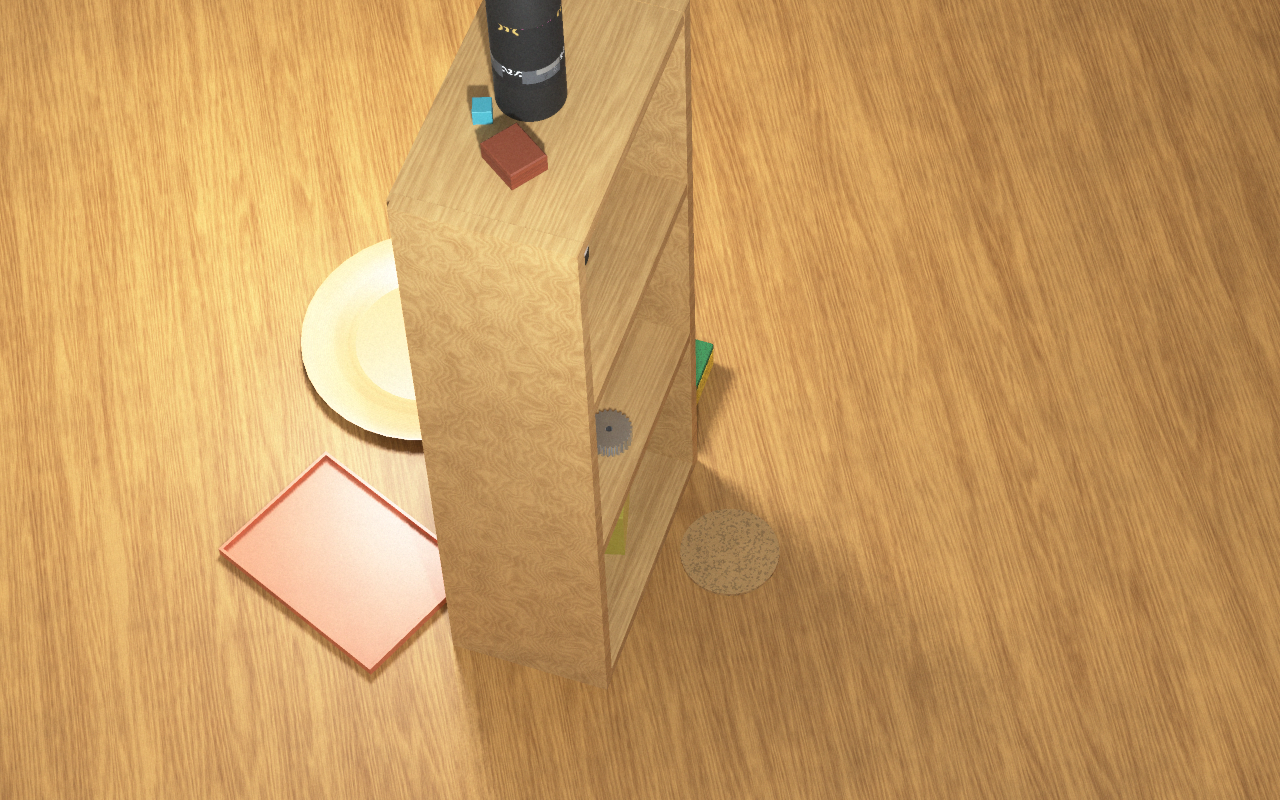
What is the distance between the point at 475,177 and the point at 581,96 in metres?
0.12

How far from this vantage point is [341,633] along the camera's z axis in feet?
10.10

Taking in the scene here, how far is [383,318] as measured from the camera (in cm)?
329.1

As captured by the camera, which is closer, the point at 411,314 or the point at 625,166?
the point at 411,314

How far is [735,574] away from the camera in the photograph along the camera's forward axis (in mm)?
3105

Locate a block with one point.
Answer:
(482, 110)

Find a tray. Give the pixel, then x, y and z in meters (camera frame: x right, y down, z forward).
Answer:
(343,561), at (-0.300, 0.163, 3.126)

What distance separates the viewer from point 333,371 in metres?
3.25

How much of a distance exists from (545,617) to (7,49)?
3.405 feet

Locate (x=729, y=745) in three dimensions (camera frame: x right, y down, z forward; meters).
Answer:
(0.087, 0.336, 3.003)

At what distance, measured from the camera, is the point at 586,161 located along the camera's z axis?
8.200ft

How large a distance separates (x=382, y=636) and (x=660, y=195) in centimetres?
58.6

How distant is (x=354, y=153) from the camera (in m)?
3.42

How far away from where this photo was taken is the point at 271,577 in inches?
122.74

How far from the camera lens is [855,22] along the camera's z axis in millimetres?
3510

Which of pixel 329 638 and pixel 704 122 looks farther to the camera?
pixel 704 122

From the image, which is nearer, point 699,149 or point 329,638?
point 329,638

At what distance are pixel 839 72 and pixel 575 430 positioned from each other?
3.092 ft

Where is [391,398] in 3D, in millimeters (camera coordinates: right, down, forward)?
(-260, -2, 3232)
